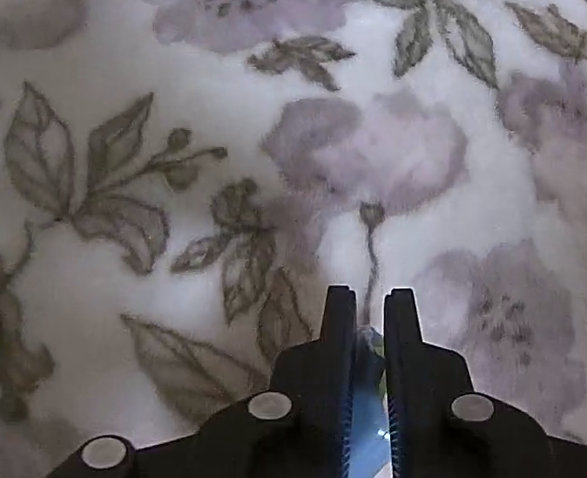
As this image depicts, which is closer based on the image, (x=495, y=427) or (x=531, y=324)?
(x=495, y=427)

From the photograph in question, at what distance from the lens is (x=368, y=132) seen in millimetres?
177

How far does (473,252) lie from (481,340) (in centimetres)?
3.0

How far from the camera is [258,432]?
73mm

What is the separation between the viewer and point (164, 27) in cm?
18.0

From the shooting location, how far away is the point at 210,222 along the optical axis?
16.8cm

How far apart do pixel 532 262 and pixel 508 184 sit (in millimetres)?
29

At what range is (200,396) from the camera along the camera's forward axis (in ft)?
0.523

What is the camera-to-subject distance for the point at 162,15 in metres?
0.180

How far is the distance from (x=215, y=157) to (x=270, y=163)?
0.059 ft

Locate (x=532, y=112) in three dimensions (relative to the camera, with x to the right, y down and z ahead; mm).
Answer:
(89, -46, 182)

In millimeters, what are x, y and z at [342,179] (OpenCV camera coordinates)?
(16, -19, 174)

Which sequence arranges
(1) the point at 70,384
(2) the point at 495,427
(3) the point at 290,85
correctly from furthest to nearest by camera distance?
(3) the point at 290,85 → (1) the point at 70,384 → (2) the point at 495,427

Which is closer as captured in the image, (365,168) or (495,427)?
(495,427)

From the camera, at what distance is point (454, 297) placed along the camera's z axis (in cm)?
16.9

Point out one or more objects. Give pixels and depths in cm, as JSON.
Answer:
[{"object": "flowered blanket", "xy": [180, 71], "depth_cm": 17.7}]

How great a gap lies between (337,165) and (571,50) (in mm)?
107

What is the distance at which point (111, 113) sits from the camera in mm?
173
